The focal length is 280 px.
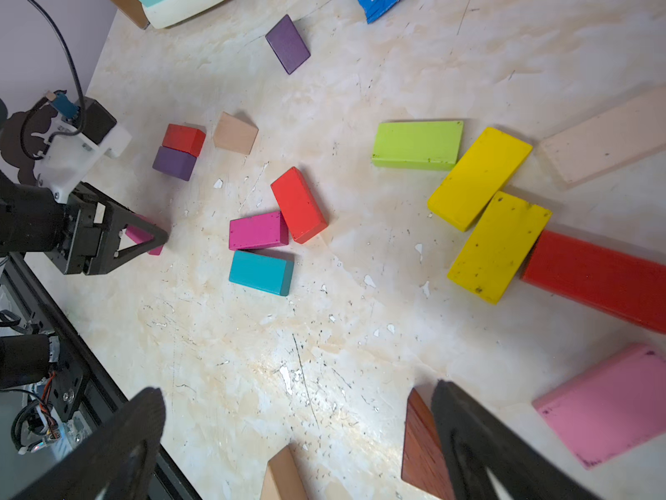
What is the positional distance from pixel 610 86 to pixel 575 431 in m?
0.188

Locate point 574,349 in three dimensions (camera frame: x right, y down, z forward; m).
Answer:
(0.135, 0.052, 0.181)

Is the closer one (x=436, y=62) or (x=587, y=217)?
(x=587, y=217)

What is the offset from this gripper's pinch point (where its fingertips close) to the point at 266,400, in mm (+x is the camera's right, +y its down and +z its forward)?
(-48, 75, 148)

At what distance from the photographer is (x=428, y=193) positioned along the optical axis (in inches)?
8.76

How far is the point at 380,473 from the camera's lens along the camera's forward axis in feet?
0.673

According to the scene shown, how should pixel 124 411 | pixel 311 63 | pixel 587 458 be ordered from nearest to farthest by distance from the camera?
pixel 124 411
pixel 587 458
pixel 311 63

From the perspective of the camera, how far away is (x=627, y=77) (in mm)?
192

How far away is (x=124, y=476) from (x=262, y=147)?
0.270m

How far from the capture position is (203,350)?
0.912ft

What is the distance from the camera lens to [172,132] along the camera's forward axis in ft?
1.076

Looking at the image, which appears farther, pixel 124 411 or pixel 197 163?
pixel 197 163

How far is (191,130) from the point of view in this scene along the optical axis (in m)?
0.316

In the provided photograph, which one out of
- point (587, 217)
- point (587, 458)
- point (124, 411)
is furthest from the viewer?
point (587, 217)

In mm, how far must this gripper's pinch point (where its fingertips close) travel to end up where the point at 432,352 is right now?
136

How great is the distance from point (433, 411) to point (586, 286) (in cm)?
12.6

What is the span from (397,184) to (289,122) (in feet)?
0.431

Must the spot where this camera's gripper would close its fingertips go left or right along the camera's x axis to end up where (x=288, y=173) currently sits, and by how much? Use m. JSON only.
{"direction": "left", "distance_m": 0.030}

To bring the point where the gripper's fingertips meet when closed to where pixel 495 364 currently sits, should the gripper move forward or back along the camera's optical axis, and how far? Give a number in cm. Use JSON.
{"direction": "forward", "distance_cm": 9.6}

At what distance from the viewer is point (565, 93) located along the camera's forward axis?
201 mm

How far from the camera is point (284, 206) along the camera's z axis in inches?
9.88

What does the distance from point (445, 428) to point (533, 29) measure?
0.831ft

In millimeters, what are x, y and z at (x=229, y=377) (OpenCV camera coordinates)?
(-101, 113, 262)

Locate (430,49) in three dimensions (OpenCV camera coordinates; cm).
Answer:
(7.9, -15.5, 23.9)

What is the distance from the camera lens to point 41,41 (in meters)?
0.450

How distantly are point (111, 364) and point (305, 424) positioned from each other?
0.278 metres

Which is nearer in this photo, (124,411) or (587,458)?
(124,411)
